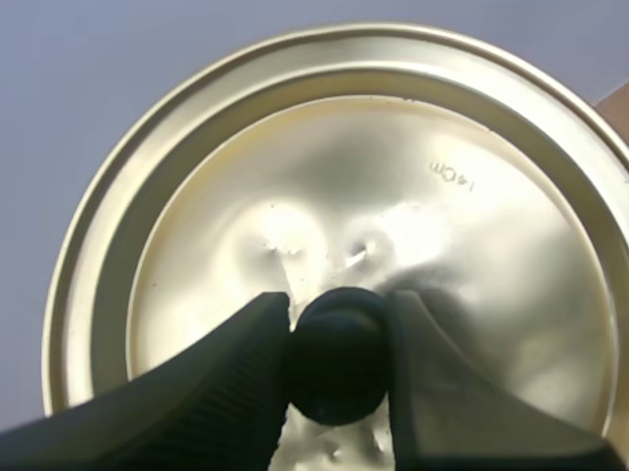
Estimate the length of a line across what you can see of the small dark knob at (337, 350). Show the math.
True size ≈ 3.1 cm
Endpoints: (337, 289), (337, 426)
Apparent size = 426 - 289 = 137 px
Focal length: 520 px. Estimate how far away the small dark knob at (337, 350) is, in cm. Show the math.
Depth = focal length × true size / apparent size = 520 × 3.1 / 137 = 11.8 cm
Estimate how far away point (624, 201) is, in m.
0.13
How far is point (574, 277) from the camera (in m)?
0.14
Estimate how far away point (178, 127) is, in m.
0.15
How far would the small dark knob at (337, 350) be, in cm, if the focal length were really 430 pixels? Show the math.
Depth = focal length × true size / apparent size = 430 × 3.1 / 137 = 9.7 cm
